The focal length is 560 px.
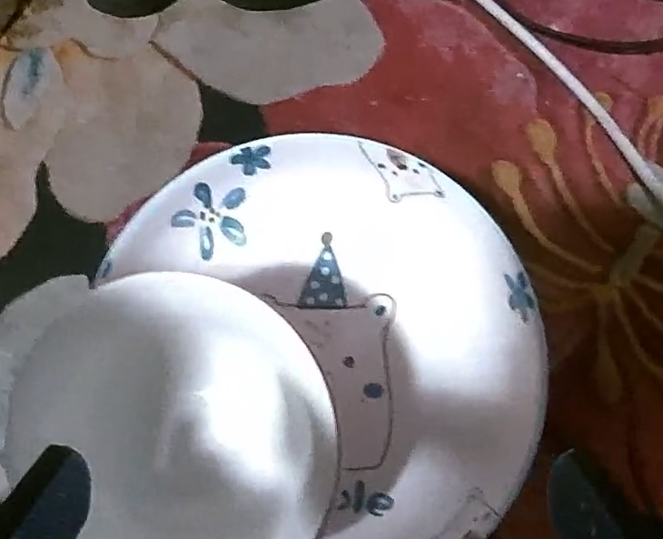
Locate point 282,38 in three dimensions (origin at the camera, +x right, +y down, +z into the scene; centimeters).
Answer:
(-2.8, -13.7, 31.1)

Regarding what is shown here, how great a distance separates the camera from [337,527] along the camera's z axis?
204mm

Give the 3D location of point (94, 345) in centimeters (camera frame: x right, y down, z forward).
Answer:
(-7.5, 2.4, 16.4)

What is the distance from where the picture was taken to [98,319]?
0.165m

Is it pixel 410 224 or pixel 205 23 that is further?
pixel 205 23

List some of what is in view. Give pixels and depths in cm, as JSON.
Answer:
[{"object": "plain white bowl", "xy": [184, 454], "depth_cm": 16.2}, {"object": "bear-printed plate", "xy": [411, 291], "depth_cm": 22.3}]

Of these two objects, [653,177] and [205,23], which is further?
[205,23]

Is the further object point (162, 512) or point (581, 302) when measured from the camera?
point (581, 302)

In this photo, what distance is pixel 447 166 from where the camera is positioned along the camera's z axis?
0.896 ft

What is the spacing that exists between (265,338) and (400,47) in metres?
0.206

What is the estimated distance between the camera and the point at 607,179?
25.9cm

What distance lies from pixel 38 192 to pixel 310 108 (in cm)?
17.5

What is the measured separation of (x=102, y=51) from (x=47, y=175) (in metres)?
0.094

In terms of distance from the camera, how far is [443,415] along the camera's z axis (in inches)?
8.23

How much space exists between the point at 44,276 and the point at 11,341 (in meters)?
0.044

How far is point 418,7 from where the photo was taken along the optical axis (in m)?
0.303

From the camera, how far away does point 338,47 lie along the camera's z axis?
303 millimetres

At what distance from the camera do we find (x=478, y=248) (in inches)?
7.91
